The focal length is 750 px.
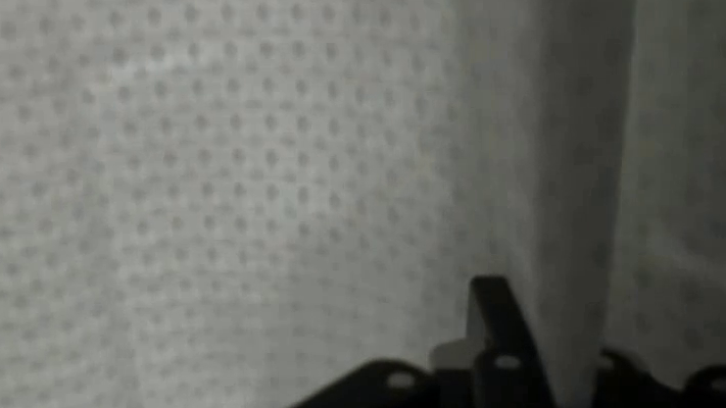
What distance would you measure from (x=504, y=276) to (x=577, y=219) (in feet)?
0.103

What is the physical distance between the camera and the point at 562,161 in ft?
0.451

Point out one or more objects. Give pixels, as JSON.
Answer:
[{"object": "shower curtain", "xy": [253, 145]}]

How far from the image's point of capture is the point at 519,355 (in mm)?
128

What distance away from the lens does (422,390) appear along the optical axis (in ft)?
0.376

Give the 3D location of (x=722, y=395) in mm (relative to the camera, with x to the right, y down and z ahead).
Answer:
(56, 30, 115)

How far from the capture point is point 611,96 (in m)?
0.134

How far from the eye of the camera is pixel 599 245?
0.452 feet

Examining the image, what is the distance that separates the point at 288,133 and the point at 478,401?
0.126m

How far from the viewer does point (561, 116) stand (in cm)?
13.7

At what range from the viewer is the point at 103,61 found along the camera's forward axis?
0.223 m

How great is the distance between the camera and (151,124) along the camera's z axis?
0.744 ft

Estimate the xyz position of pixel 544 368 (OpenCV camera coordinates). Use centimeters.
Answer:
(3.2, 2.9, 13.0)
